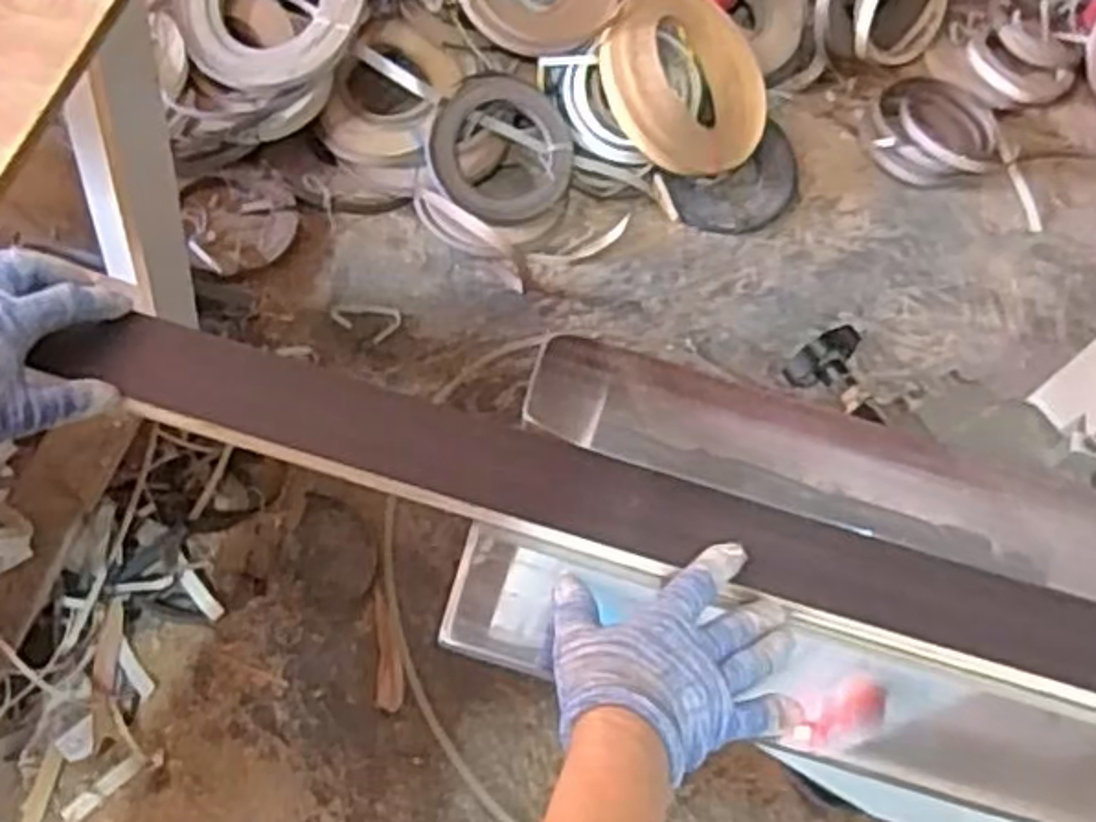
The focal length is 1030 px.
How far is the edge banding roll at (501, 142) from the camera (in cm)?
164.3
